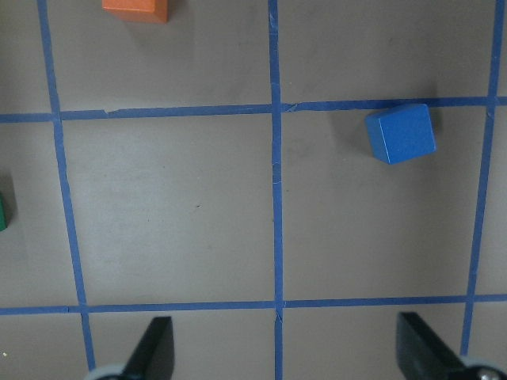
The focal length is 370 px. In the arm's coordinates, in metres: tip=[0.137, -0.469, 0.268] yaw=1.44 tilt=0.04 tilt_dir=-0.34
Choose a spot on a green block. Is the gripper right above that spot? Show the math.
Green block: at (2, 214)
Spot straight below the gripper: (267, 203)
Offset right in the image ≈ -0.312 m
Offset up in the image ≈ -0.007 m
Image right, in the arm's axes = (cos(yaw), sin(yaw)) = (cos(1.44), sin(1.44)) = (0.130, 0.991)
Image up, in the arm's axes = (-sin(yaw), cos(yaw)) = (-0.991, 0.130)
Move = offset right · image right + offset up · image up = -0.312 · (0.130, 0.991) + (-0.007) · (-0.991, 0.130) = (-0.034, -0.310) m
Target = tip + move = (0.137, -0.469) + (-0.034, -0.310) = (0.103, -0.779) m
Length of the move = √((-0.034)² + (-0.310)²) = 0.312 m
Lined up (within 0.02 m)? 0.312 ≥ 0.02, so no
